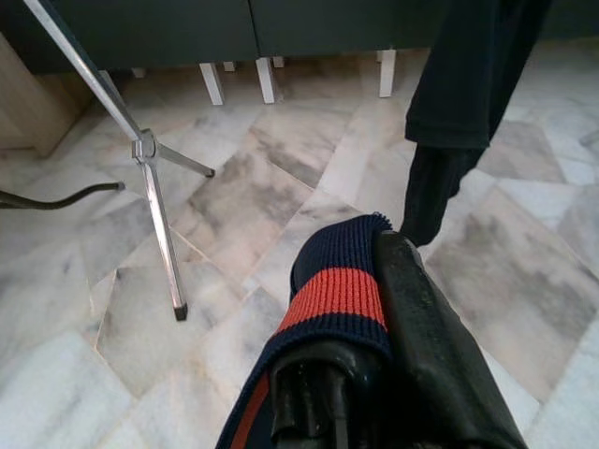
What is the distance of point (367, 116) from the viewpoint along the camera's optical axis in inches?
48.24

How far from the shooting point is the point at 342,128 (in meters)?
1.20

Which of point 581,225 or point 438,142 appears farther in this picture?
point 581,225

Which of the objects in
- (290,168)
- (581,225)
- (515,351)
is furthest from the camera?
(290,168)

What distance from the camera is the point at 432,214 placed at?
63.3 cm

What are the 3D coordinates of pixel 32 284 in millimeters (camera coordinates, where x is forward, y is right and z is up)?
(955, -679, -167)

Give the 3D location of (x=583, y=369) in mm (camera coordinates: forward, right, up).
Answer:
(681, 517, -274)

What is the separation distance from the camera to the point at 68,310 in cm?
89.4

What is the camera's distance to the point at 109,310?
881 mm

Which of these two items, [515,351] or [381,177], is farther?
[381,177]

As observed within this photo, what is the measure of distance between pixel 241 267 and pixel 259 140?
479 mm

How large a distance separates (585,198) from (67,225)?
4.507ft

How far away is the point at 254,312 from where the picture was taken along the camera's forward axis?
83.2 centimetres

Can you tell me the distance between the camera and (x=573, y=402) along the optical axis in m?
0.65

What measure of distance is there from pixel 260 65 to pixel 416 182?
821 mm

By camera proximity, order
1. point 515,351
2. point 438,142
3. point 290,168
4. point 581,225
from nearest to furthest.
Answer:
1. point 438,142
2. point 515,351
3. point 581,225
4. point 290,168

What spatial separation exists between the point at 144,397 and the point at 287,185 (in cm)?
61.7

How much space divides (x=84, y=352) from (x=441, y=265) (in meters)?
0.81

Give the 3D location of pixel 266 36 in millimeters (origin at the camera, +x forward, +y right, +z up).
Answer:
(1056, -92, 516)

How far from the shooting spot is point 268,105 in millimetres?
1337

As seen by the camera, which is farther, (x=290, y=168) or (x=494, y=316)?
(x=290, y=168)

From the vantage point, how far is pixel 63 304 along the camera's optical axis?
906 millimetres

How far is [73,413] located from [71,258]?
40.9 cm
